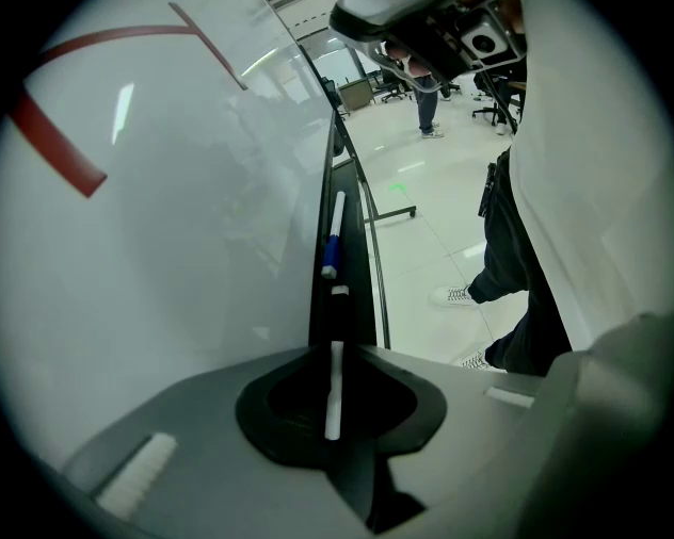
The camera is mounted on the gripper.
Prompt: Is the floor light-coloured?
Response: Yes, the floor is light-coloured.

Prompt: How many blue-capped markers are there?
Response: Just one.

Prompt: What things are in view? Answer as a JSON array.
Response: ["whiteboard", "markers", "marker tray", "gripper", "people", "office chairs", "white shoes"]

Prompt: The dark tray at (353, 300) is how far from the whiteboard marker at (333, 394) in millimetres? Just the number.
Response: 74

Prompt: How far apart, point to point, are point (260, 188) and point (444, 194) in millimetres? Just the number.
Response: 1539

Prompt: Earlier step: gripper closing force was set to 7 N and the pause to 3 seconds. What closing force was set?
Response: 7 N

